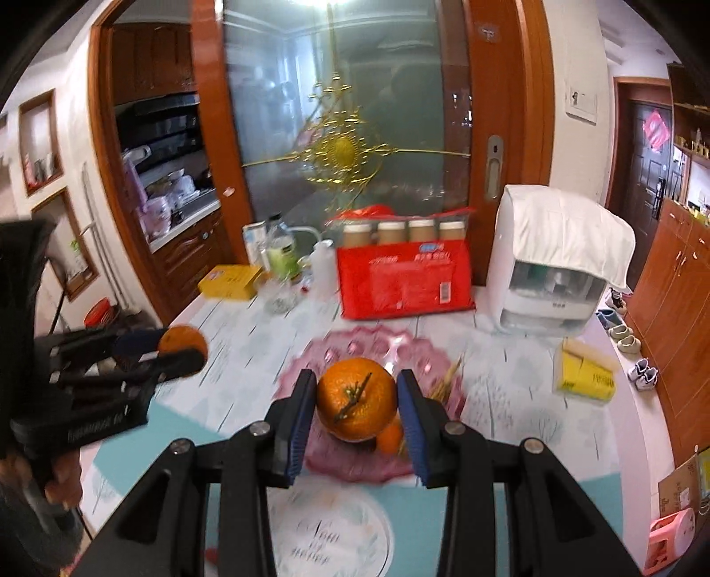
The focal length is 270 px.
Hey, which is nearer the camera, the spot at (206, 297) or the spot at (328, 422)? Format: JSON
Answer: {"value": "spot at (328, 422)"}
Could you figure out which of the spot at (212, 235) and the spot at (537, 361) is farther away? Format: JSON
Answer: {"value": "spot at (212, 235)"}
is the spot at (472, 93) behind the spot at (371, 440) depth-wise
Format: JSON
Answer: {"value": true}
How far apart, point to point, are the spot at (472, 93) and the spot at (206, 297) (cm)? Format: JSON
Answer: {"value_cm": 87.0}
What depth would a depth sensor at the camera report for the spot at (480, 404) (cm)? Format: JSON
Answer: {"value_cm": 40.3}
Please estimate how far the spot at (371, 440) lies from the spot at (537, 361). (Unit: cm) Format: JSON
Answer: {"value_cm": 37.0}
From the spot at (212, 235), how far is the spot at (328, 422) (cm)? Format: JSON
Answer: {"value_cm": 185.0}
